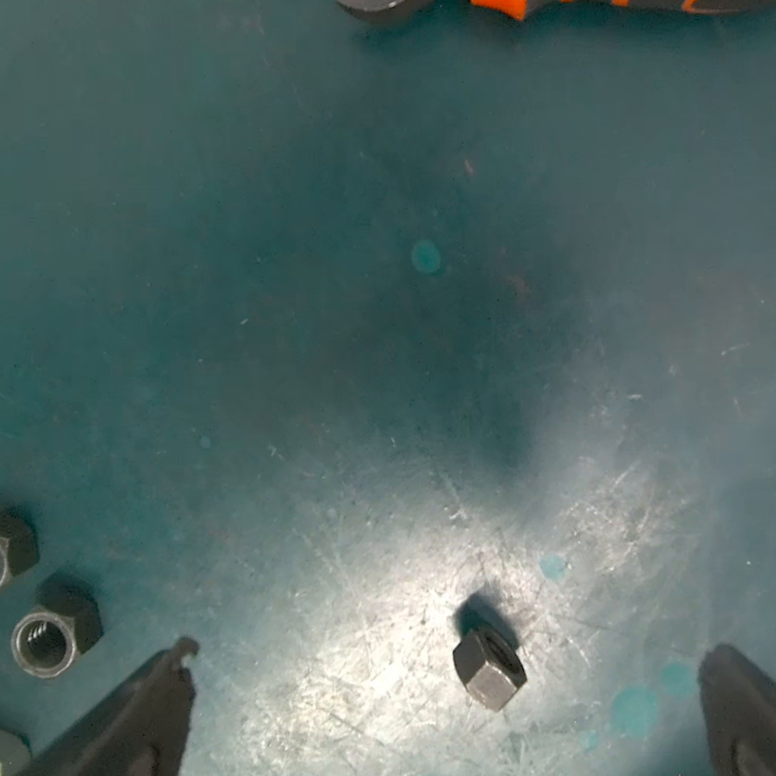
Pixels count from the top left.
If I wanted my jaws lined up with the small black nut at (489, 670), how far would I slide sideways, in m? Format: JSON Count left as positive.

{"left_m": -0.015}

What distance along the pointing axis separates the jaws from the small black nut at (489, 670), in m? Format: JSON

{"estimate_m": 0.040}

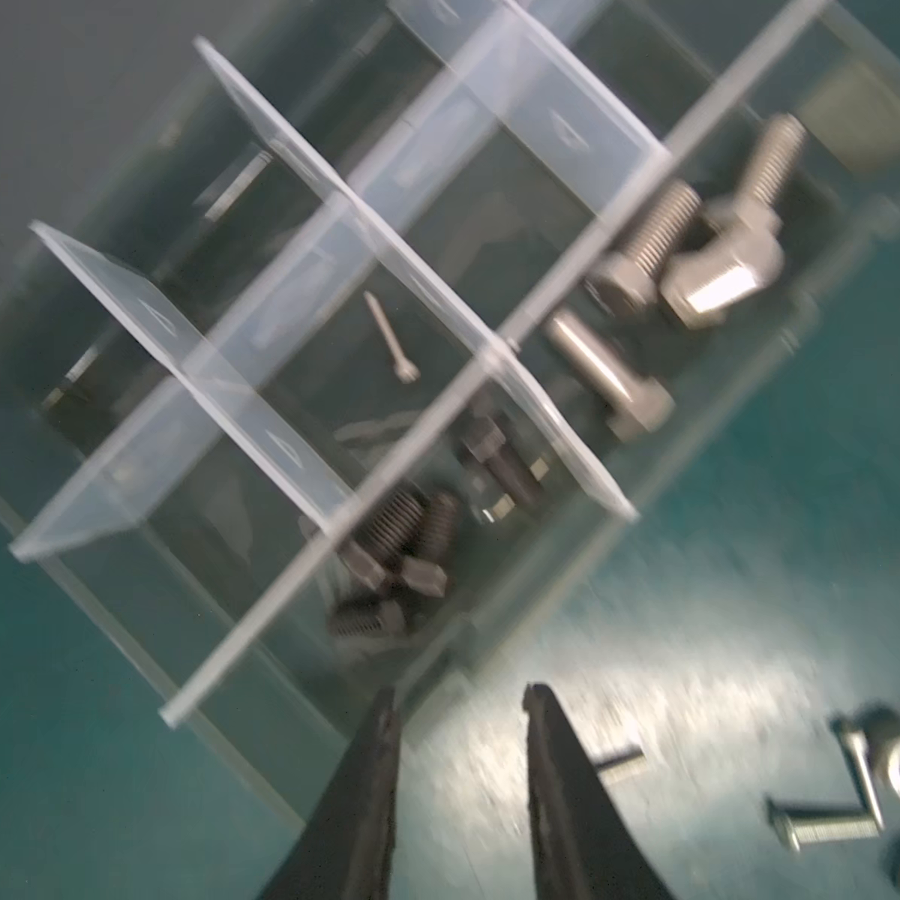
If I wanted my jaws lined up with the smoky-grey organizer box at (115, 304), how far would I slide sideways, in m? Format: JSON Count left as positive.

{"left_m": 0.102}

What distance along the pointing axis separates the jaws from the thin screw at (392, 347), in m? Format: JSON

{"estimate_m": 0.132}

